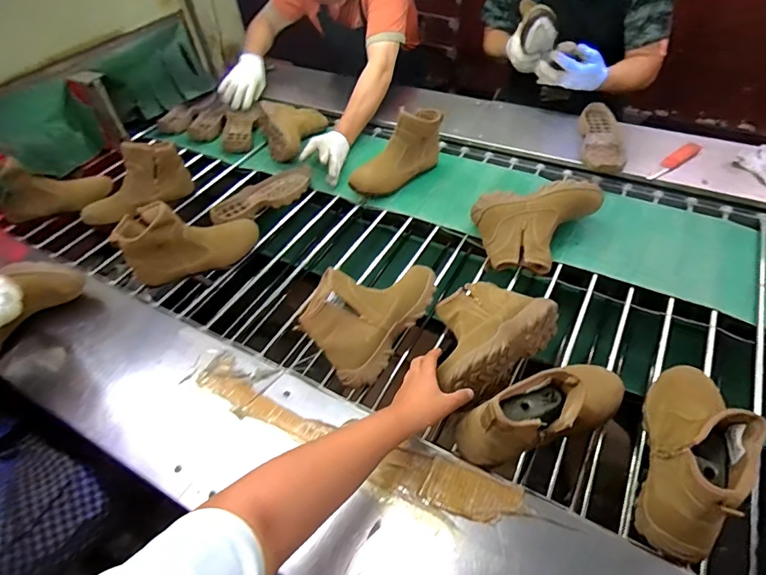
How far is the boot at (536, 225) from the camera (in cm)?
92.1
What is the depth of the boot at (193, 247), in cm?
90.4
